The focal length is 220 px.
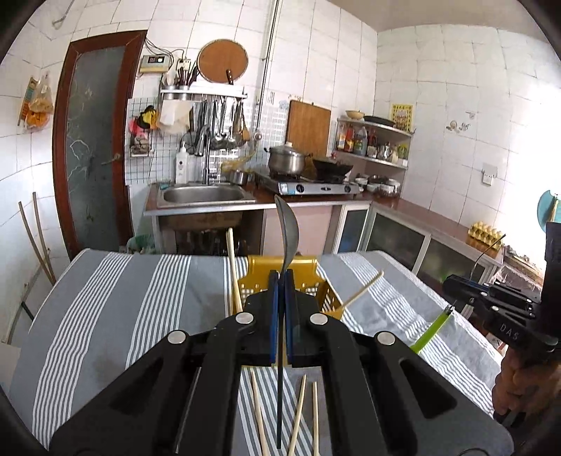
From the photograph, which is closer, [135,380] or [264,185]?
[135,380]

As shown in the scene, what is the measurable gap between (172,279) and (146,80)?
1.336 metres

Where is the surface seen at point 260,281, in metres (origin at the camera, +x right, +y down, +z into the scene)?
(-0.029, 0.085, 0.311)

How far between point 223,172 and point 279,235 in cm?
60.1

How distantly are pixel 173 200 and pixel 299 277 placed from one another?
36.63 inches

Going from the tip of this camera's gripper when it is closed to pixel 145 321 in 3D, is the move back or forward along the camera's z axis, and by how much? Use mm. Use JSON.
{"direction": "forward", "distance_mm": 187}

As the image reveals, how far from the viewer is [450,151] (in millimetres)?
1349

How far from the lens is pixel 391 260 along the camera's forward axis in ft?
2.200

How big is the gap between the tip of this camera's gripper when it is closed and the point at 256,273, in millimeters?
182

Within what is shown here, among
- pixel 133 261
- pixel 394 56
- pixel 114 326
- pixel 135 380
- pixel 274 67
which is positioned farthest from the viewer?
pixel 394 56

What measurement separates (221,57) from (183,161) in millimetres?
796

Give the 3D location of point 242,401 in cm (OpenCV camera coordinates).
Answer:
(-5.3, 25.2, 22.7)

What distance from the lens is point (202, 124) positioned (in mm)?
1244

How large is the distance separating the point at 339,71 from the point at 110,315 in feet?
7.489

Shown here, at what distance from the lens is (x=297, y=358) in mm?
63

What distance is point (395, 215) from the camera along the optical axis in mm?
1391

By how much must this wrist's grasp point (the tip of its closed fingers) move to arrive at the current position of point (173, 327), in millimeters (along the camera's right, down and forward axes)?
(-194, 154, 196)

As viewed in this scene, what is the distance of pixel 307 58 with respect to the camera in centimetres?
143.6

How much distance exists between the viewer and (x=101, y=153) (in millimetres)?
1012

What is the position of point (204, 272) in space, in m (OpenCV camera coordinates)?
(-0.185, 0.119, 0.500)

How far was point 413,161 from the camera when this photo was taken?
169.6 cm

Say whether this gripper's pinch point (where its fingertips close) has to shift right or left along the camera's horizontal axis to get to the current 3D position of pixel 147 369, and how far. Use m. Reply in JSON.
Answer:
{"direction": "left", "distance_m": 0.041}

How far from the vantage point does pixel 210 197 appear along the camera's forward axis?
3.717 ft

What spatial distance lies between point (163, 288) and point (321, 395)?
381mm

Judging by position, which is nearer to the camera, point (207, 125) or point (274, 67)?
point (207, 125)

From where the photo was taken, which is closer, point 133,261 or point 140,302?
point 140,302

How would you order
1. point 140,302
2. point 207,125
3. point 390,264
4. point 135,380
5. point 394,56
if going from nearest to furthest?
point 135,380
point 140,302
point 390,264
point 207,125
point 394,56
